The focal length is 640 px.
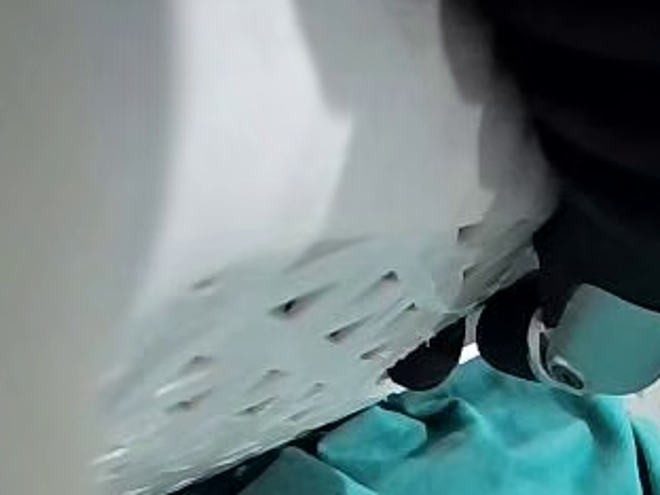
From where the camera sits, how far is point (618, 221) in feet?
0.212

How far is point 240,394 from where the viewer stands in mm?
84

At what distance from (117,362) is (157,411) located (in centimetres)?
2.0

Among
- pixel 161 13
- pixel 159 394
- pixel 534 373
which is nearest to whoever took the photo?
pixel 161 13

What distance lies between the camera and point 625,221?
0.064 metres

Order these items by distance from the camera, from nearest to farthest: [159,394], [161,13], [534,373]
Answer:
[161,13] < [159,394] < [534,373]

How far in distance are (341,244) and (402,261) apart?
0.040ft

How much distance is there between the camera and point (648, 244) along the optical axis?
65 millimetres

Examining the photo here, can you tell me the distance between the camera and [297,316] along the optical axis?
0.229ft

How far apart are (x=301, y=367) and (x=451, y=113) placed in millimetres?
42

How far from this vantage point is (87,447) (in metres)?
0.055

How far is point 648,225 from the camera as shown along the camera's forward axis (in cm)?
6.3

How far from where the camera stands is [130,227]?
4.8 cm

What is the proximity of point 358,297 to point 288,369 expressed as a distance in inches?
0.70

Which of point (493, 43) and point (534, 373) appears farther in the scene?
point (534, 373)

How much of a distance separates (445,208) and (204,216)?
26mm

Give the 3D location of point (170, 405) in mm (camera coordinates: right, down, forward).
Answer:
(-18, 18, 72)

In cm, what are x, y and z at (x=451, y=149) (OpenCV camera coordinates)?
(1.2, -1.0, 6.3)

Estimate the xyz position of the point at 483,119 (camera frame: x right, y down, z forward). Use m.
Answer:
(0.015, -0.013, 0.064)

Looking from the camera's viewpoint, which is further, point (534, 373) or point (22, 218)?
point (534, 373)

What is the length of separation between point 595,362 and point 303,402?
0.047m

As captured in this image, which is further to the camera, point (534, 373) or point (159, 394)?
point (534, 373)

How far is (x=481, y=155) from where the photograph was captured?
6.5 cm
